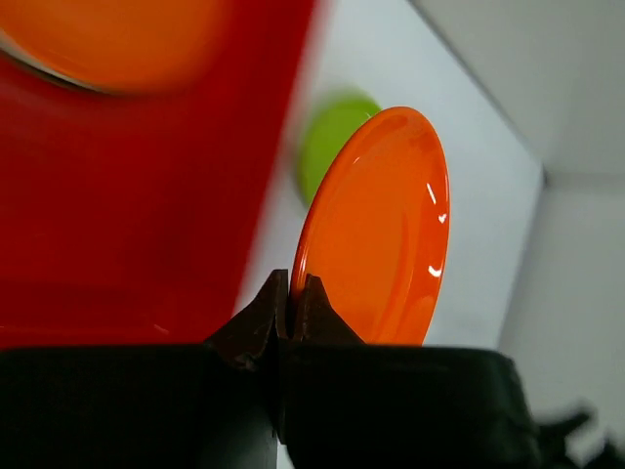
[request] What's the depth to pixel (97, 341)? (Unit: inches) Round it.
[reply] That's 11 inches.
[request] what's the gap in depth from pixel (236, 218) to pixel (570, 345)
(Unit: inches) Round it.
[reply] Pixel (570, 345) is farther by 20 inches.
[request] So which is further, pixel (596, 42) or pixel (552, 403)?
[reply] Pixel (552, 403) is more distant.
